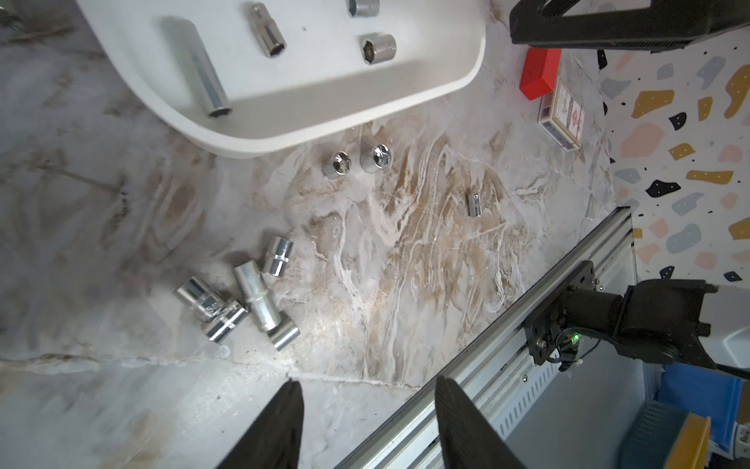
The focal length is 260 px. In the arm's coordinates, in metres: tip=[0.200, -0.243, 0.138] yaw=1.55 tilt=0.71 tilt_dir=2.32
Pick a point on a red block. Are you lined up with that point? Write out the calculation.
Red block: pixel (543, 59)
Where the gripper would land if lowered straight down: (288, 318)
Offset right in the picture ≈ 0.307 m
Offset up in the picture ≈ 0.265 m
Picture right, in the arm's axes = (cos(yaw), sin(yaw)) = (cos(1.55), sin(1.55)) = (0.021, 1.000)
Picture up, in the arm's axes = (-sin(yaw), cos(yaw)) = (-1.000, 0.021)
Move = offset right × picture right + offset up × picture up = 0.307 × (0.021, 1.000) + 0.265 × (-1.000, 0.021) = (-0.259, 0.313) m
Target = tip + move = (0.200, -0.243) + (-0.259, 0.313) = (-0.059, 0.070) m
Distance to move = √((-0.259)² + 0.313²) = 0.406 m
Lined up (within 0.02 m)? 0.406 ≥ 0.02, so no
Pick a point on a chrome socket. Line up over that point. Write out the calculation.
Chrome socket: pixel (188, 47)
Where the gripper would land if lowered straight down: (288, 318)
Offset right in the picture ≈ -0.059 m
Offset up in the picture ≈ 0.159 m
Picture right, in the arm's axes = (cos(yaw), sin(yaw)) = (cos(1.55), sin(1.55)) = (0.021, 1.000)
Picture up, in the arm's axes = (-sin(yaw), cos(yaw)) = (-1.000, 0.021)
Move = offset right × picture right + offset up × picture up = -0.059 × (0.021, 1.000) + 0.159 × (-1.000, 0.021) = (-0.160, -0.056) m
Target = tip + move = (0.200, -0.243) + (-0.160, -0.056) = (0.040, -0.299) m
Distance to move = √((-0.160)² + (-0.056)²) = 0.170 m
Already lined up (within 0.02 m)? 0.170 ≥ 0.02, so no
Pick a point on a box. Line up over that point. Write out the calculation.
Box: pixel (561, 110)
Where the gripper would land if lowered straight down: (288, 318)
Offset right in the picture ≈ 0.364 m
Offset up in the picture ≈ 0.223 m
Picture right, in the arm's axes = (cos(yaw), sin(yaw)) = (cos(1.55), sin(1.55)) = (0.021, 1.000)
Picture up, in the arm's axes = (-sin(yaw), cos(yaw)) = (-1.000, 0.021)
Move = offset right × picture right + offset up × picture up = 0.364 × (0.021, 1.000) + 0.223 × (-1.000, 0.021) = (-0.215, 0.369) m
Target = tip + move = (0.200, -0.243) + (-0.215, 0.369) = (-0.015, 0.126) m
Distance to move = √((-0.215)² + 0.369²) = 0.427 m
Already lined up (within 0.02 m)? 0.427 ≥ 0.02, so no
